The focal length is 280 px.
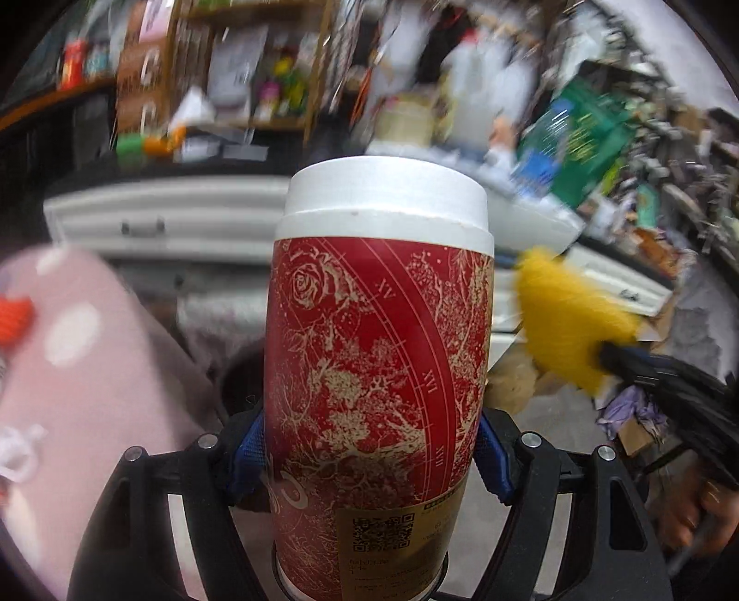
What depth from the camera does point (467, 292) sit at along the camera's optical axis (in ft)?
0.22

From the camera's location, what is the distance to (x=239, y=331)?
1.702 ft

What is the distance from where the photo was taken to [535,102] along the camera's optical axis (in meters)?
0.55

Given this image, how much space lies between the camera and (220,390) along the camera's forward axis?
0.991 feet

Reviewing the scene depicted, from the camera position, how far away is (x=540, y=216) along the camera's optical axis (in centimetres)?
39.5

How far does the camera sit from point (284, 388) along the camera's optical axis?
0.227 feet

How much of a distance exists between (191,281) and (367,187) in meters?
0.66

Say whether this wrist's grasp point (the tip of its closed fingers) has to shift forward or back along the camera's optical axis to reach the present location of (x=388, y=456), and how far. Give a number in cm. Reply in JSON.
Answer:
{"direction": "back", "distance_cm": 6.9}

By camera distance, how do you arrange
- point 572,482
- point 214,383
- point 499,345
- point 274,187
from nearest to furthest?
point 572,482 → point 214,383 → point 274,187 → point 499,345

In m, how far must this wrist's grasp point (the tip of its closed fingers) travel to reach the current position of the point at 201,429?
0.12

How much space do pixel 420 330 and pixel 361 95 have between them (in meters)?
0.71

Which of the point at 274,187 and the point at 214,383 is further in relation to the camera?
the point at 274,187

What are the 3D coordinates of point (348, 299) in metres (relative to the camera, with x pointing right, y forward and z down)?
(-0.005, 0.061, -0.002)

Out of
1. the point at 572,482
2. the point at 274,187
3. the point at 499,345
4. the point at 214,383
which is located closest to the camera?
the point at 572,482

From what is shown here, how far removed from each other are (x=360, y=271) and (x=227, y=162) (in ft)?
1.40

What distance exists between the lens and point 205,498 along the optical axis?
0.150 ft

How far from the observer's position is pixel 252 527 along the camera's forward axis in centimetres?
14.2

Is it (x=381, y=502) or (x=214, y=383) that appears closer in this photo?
(x=381, y=502)

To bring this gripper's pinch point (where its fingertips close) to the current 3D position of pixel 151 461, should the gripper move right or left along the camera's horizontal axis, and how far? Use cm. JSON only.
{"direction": "left", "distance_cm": 6.6}

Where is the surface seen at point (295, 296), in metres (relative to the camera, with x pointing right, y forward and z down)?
(-0.018, 0.067, -0.003)

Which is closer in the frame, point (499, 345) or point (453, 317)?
point (453, 317)

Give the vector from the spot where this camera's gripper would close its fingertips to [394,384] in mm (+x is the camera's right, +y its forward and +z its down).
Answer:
(6, -69, -18)

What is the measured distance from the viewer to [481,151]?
395 mm

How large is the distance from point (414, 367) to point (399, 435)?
0.056 ft

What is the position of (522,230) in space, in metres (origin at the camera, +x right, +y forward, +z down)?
(0.261, 0.422, -0.135)

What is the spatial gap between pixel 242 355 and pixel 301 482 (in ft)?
1.07

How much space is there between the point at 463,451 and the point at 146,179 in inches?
21.98
